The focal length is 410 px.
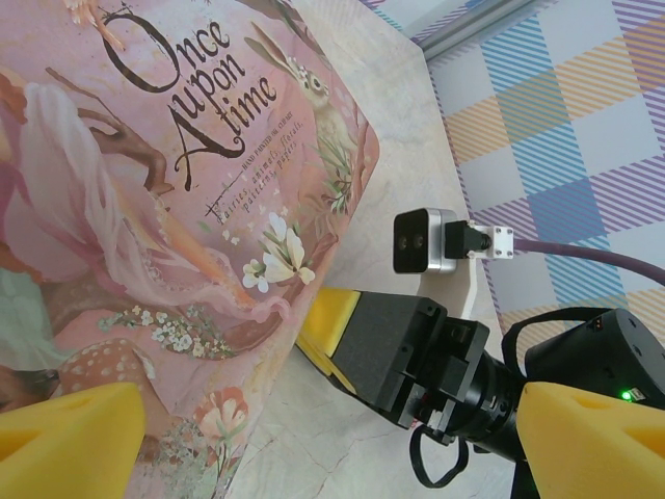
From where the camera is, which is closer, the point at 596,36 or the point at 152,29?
the point at 152,29

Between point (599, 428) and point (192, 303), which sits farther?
point (192, 303)

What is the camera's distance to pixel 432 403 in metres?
0.21

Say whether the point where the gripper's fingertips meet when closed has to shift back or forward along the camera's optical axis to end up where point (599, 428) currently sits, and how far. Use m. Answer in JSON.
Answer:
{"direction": "back", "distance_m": 0.025}

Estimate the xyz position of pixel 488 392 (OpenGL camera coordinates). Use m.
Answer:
(0.094, -0.082, -0.236)

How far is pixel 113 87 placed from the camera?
4.93 inches

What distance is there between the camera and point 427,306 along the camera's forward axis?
215 millimetres

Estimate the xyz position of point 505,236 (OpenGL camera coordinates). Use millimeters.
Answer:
(109, 9, -249)

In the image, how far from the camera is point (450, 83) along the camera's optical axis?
712mm

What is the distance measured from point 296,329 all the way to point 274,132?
0.09 m

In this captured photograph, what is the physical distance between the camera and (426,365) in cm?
21.3

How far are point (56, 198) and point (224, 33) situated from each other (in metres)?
0.10

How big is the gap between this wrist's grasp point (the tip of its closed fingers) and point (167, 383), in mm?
54

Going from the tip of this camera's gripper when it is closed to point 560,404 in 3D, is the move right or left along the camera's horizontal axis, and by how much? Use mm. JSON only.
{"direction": "right", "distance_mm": 44}

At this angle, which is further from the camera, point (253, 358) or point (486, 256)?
point (486, 256)

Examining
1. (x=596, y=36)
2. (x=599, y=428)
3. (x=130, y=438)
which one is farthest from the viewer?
(x=596, y=36)

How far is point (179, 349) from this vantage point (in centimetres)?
12.2

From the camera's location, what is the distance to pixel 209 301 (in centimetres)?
13.3

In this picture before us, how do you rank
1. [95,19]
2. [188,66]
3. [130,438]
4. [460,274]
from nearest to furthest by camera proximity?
[130,438] → [95,19] → [188,66] → [460,274]

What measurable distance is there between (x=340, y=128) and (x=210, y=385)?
14.8cm

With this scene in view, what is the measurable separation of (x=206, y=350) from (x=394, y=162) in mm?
387

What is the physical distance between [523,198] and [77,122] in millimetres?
668

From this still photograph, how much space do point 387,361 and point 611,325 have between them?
0.408ft

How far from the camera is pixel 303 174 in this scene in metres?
0.19

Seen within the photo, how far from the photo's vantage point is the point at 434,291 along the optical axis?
0.842ft

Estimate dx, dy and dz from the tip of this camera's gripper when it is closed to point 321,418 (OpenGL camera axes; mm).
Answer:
(-4, -80, -187)

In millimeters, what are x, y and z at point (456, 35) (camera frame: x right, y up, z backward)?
(215, 355, -669)
